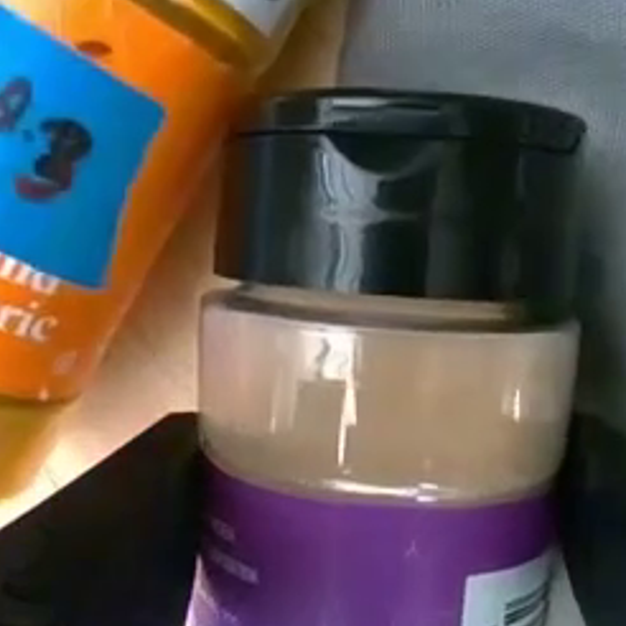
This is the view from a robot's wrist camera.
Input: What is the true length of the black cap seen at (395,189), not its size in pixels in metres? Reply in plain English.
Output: Taking its longest dimension, the black cap seen at (395,189) measures about 0.037 m.
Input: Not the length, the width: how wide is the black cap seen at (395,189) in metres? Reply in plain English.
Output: Measured across, the black cap seen at (395,189) comes to 0.020 m.
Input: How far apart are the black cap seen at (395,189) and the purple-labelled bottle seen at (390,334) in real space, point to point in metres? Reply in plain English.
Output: A straight line from the black cap seen at (395,189) to the purple-labelled bottle seen at (390,334) would be 0.014 m long.
